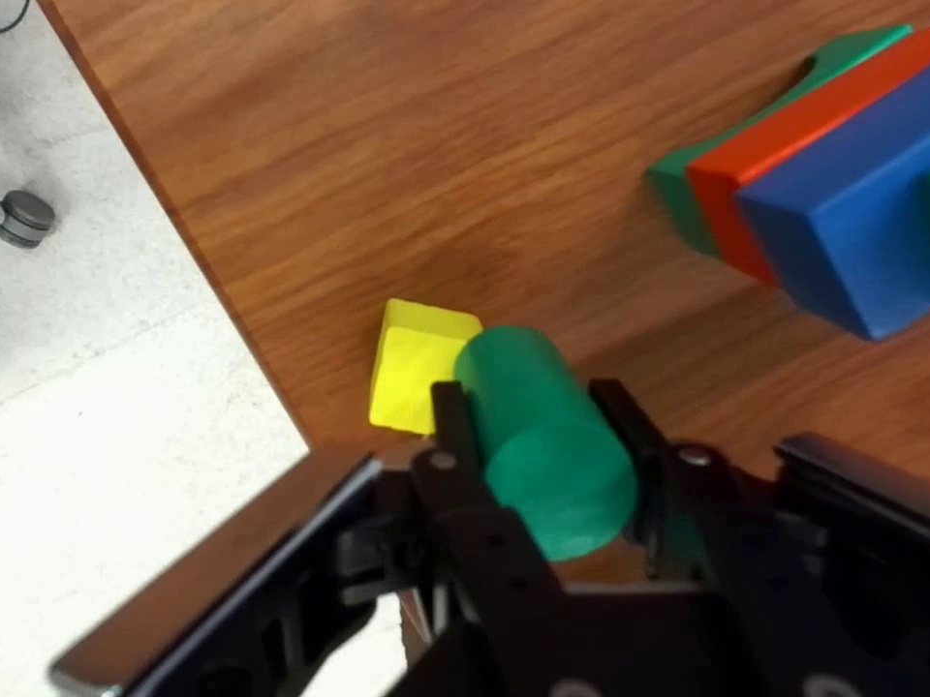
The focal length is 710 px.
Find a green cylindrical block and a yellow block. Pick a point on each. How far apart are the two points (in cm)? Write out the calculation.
Green cylindrical block: pixel (560, 475), depth: about 13.3 cm
Yellow block: pixel (427, 332), depth: about 18.2 cm
Offset in the image plane: about 3.7 cm
Depth offset = 18.2 - 13.3 = 4.9 cm
Distance = sqrt(offset in the image plane^2 + depth offset^2) = sqrt(3.7^2 + 4.9^2) = 6.1 cm
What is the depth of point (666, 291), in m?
0.209
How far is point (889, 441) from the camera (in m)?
0.226
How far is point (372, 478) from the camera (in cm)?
12.1
